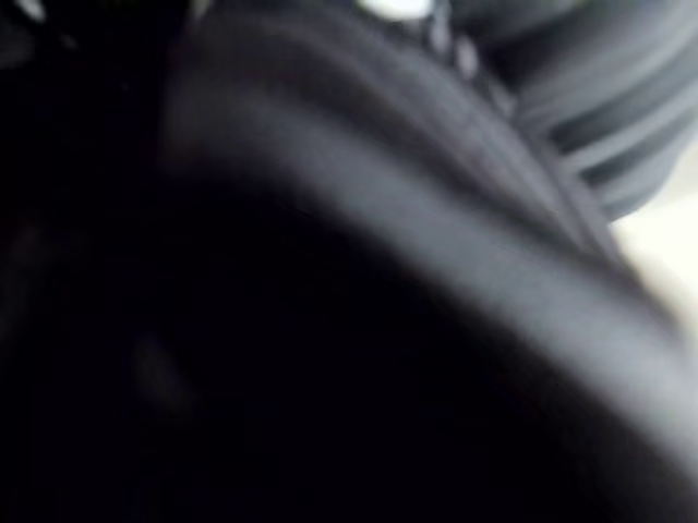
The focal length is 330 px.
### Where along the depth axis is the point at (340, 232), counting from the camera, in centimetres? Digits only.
8.1

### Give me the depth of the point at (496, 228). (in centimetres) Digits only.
8.3

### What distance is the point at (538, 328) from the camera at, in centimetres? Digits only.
7.4

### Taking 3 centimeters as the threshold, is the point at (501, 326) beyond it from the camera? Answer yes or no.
Yes.

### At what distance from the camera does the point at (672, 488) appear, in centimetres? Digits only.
6.4

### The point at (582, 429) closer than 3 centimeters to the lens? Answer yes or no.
No.

